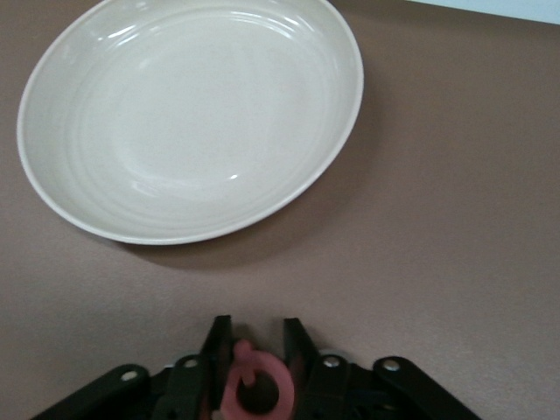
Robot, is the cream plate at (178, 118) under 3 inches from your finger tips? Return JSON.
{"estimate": false}
